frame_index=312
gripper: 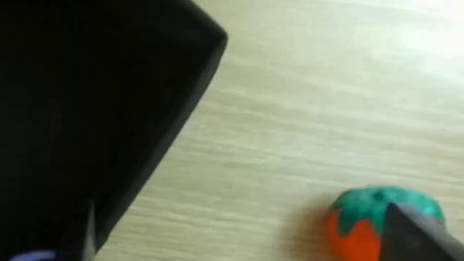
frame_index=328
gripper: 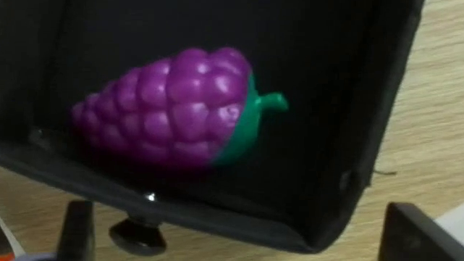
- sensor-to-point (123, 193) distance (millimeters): 181
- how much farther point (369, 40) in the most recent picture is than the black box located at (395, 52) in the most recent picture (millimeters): 50
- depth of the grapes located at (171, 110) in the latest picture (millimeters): 193
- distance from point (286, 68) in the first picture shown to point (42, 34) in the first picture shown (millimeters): 118
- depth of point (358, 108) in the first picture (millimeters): 277
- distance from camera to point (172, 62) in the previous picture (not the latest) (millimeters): 222
